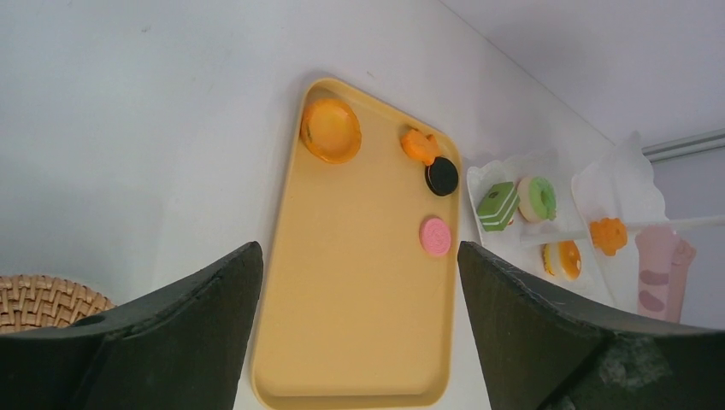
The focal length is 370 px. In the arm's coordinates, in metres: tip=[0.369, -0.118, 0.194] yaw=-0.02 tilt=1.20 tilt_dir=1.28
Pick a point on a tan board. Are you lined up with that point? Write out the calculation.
Tan board: at (353, 343)
Spot straight below the gripper: (230, 272)
Offset right in the picture ≈ 0.120 m
Offset up in the picture ≈ -0.064 m
Picture right, in the arm's axes = (cos(yaw), sin(yaw)) = (cos(-0.02), sin(-0.02)) = (1.000, -0.020)
Picture up, in the arm's axes = (-sin(yaw), cos(yaw)) = (0.020, 1.000)
Move = offset right × picture right + offset up × picture up = 0.120 × (1.000, -0.020) + (-0.064) × (0.020, 1.000) = (0.119, -0.066) m
Goal = tip + move = (0.369, -0.118) + (0.119, -0.066) = (0.488, -0.184) m
Length of the move = √(0.119² + (-0.066)²) = 0.136 m
Lined up (within 0.02 m)? 0.136 ≥ 0.02, so no
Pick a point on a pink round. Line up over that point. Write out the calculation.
Pink round: at (433, 228)
Spot straight below the gripper: (230, 272)
Offset right in the picture ≈ 0.225 m
Offset up in the picture ≈ 0.057 m
Picture right, in the arm's axes = (cos(yaw), sin(yaw)) = (cos(-0.02), sin(-0.02)) = (1.000, -0.020)
Picture up, in the arm's axes = (-sin(yaw), cos(yaw)) = (0.020, 1.000)
Move = offset right × picture right + offset up × picture up = 0.225 × (1.000, -0.020) + 0.057 × (0.020, 1.000) = (0.226, 0.053) m
Goal = tip + move = (0.369, -0.118) + (0.226, 0.053) = (0.595, -0.065) m
Length of the move = √(0.226² + 0.053²) = 0.232 m
Lined up before the move (within 0.02 m)? 0.232 ≥ 0.02, so no
